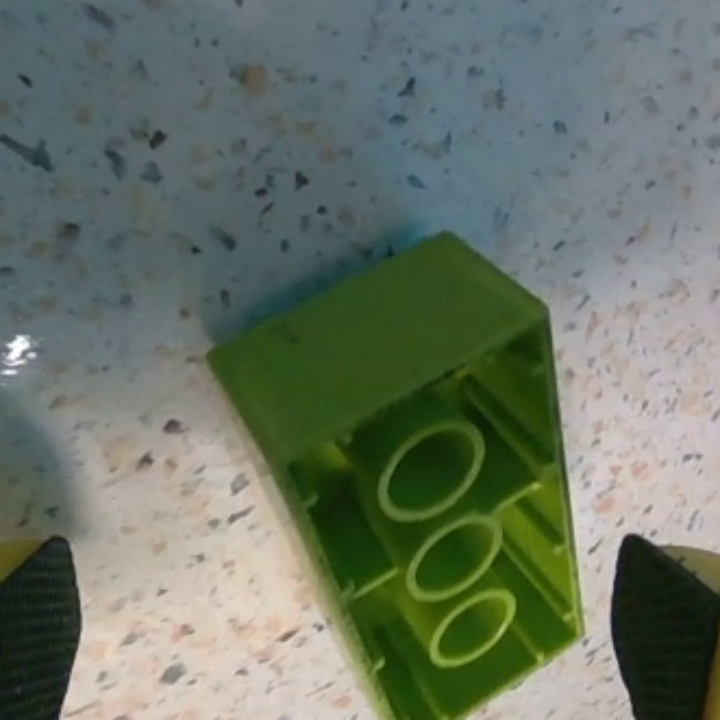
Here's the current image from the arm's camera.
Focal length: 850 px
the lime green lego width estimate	1.2 in
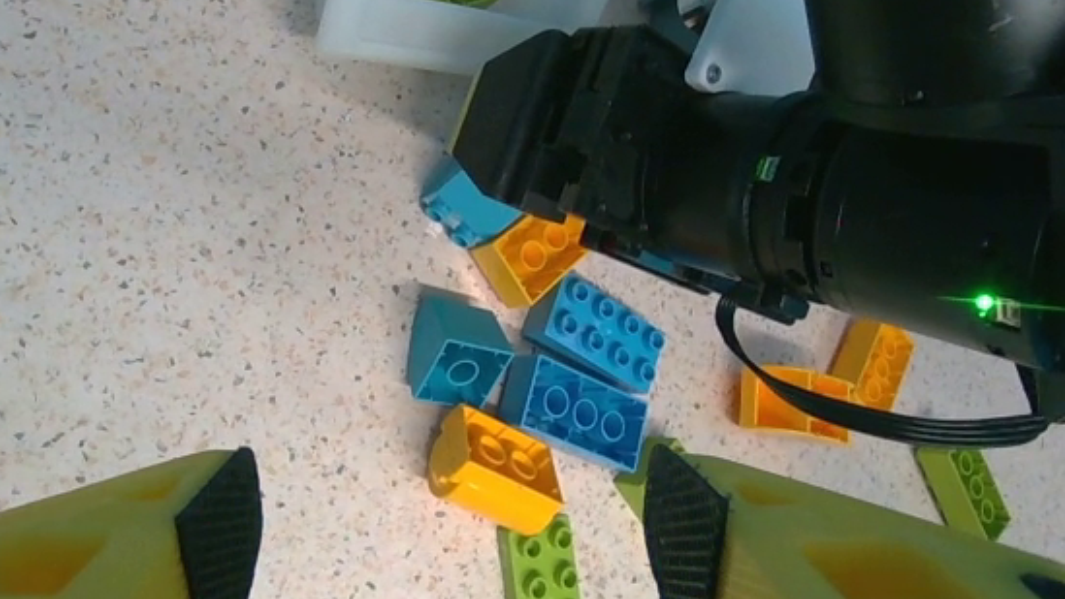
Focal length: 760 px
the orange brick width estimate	1.4 in
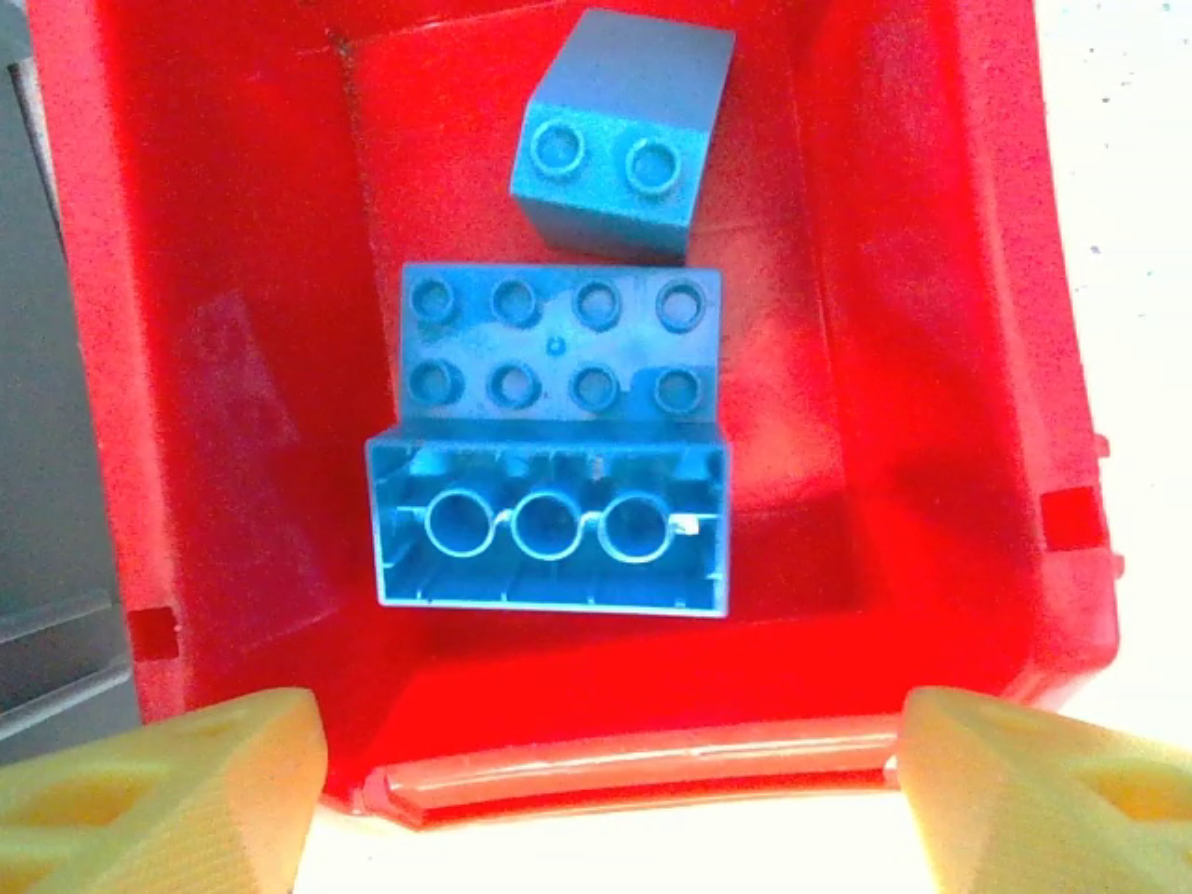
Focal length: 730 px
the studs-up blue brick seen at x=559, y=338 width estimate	2.5 in
